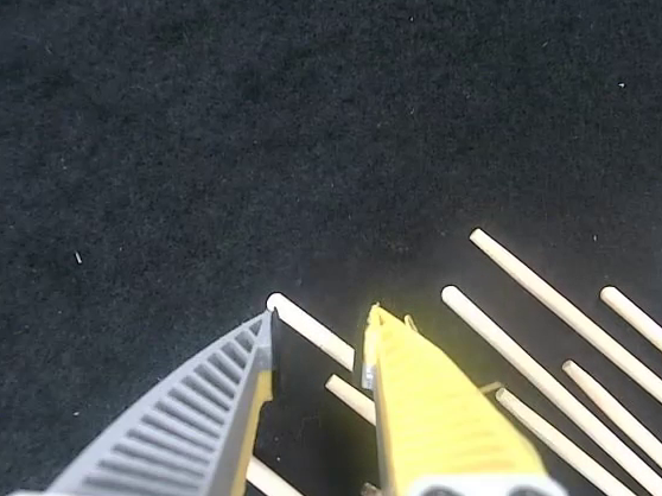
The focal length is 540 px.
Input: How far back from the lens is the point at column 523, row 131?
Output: 0.186 metres
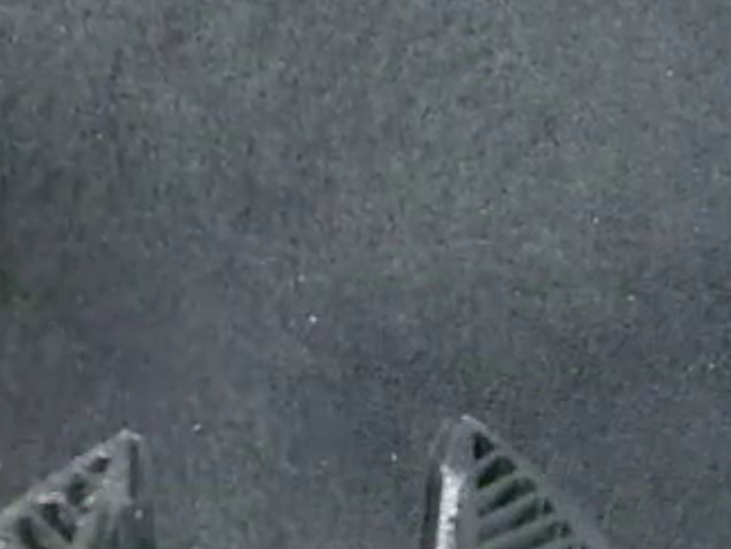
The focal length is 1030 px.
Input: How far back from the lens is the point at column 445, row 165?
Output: 0.184 metres
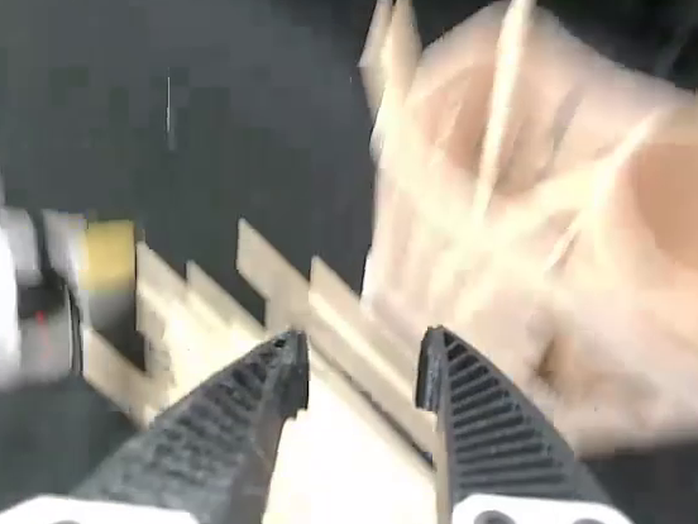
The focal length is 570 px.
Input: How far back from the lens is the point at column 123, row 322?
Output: 0.311 metres
